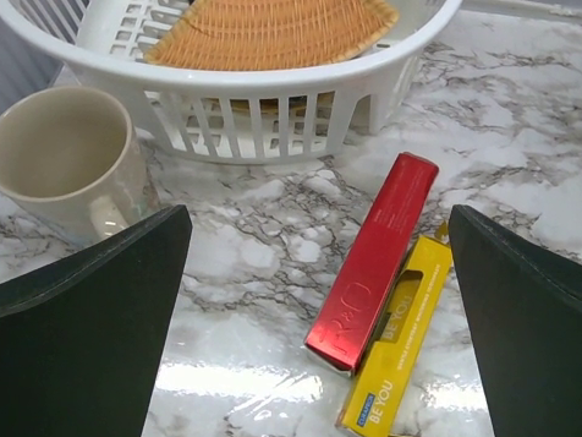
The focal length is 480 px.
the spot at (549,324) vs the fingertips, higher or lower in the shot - lower
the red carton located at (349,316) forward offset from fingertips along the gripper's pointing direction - 6 cm
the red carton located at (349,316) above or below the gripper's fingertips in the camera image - below
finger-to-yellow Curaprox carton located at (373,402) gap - 24 cm
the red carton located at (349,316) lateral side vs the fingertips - right
